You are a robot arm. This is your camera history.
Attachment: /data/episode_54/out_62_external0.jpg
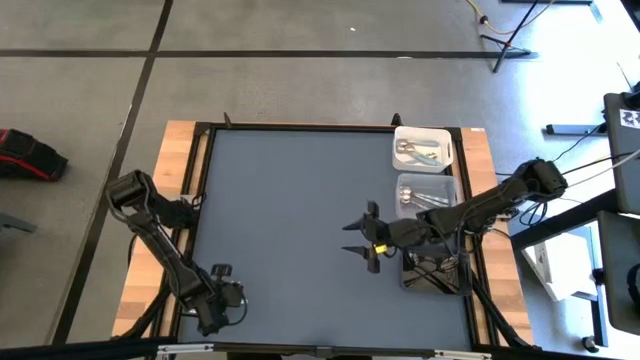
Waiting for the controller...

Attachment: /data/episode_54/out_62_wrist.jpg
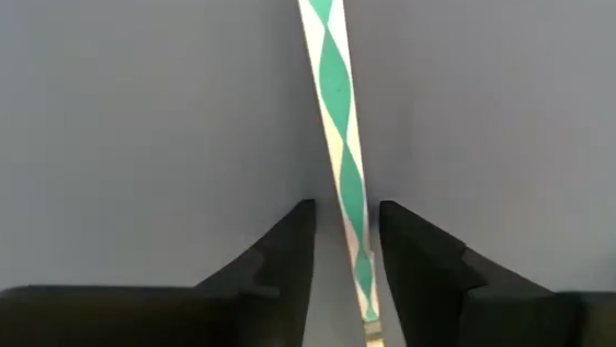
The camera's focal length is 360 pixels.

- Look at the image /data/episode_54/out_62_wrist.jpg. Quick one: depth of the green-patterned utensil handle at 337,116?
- 84 mm
